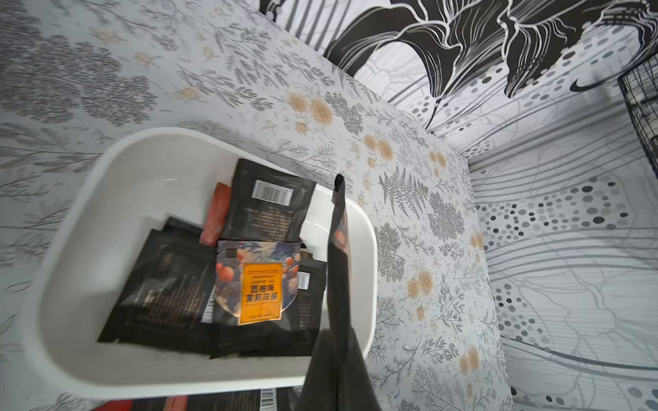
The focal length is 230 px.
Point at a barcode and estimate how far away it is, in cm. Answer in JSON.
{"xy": [272, 193], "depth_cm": 21.5}
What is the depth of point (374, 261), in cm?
26.0
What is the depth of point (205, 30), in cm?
27.8
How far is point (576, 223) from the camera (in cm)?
52.1
